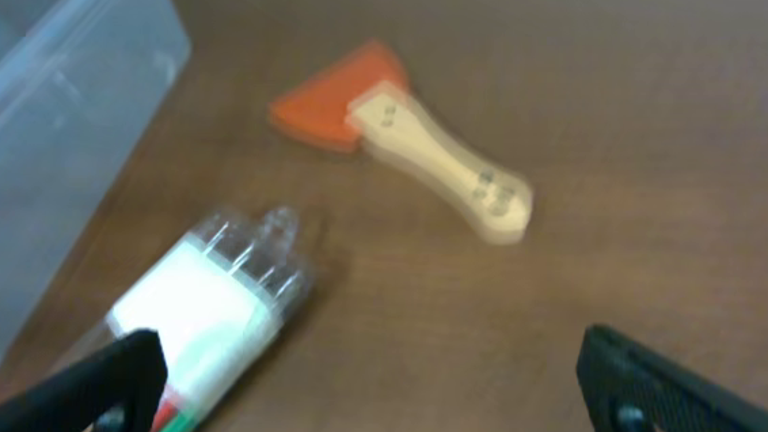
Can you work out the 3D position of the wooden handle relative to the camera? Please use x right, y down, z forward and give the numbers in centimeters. (1.9, -3.1, 25.5)
